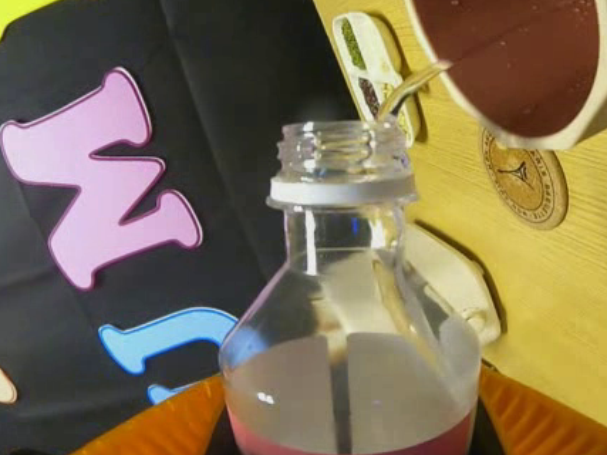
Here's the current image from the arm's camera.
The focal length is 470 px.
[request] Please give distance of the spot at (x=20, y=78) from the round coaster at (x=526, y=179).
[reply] 79.8 centimetres
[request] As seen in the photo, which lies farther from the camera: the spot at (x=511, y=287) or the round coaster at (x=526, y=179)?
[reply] the spot at (x=511, y=287)
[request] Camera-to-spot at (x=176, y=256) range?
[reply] 77.7 centimetres
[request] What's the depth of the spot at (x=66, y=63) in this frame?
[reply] 67.4 centimetres
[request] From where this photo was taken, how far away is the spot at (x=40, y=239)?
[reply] 74.7 centimetres
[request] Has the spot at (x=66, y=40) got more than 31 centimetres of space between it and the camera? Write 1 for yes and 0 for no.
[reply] 1
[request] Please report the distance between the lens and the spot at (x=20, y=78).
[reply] 67.1 centimetres
